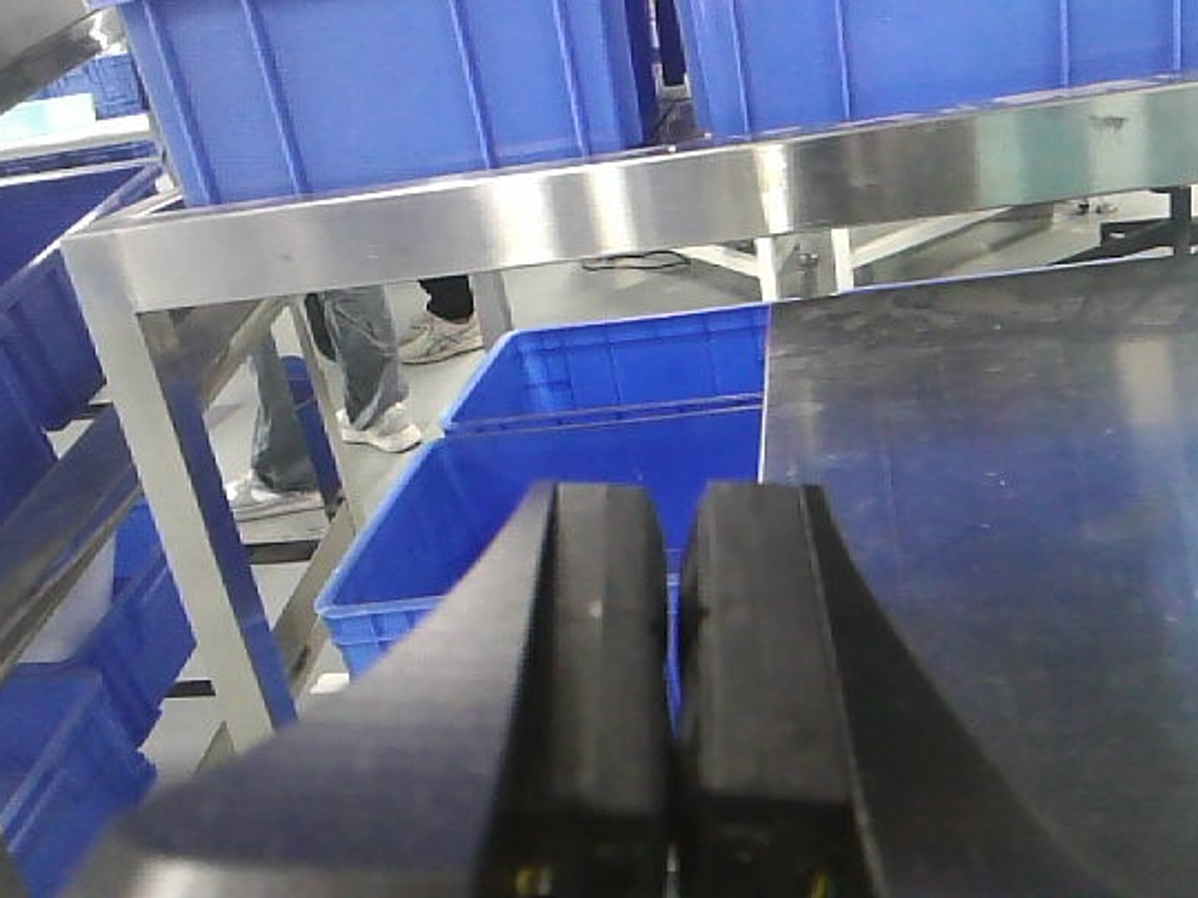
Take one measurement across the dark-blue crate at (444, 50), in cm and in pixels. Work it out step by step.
Actual size ≈ 32.0 cm
Opposite edges: (153, 97), (631, 20)
Size in the image = √((631 − 153)² + (97 − 20)²) = 484 px
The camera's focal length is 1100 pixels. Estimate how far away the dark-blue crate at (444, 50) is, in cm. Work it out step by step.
Distance = focal length × actual size / size in the image = 1100 × 32.0 / 484 = 72.7 cm
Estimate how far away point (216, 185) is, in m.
0.753
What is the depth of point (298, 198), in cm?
72.7
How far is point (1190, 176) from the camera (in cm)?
62.9
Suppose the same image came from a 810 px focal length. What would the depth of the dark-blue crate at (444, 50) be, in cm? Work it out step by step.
Distance = focal length × actual size / size in the image = 810 × 32.0 / 484 = 53.6 cm
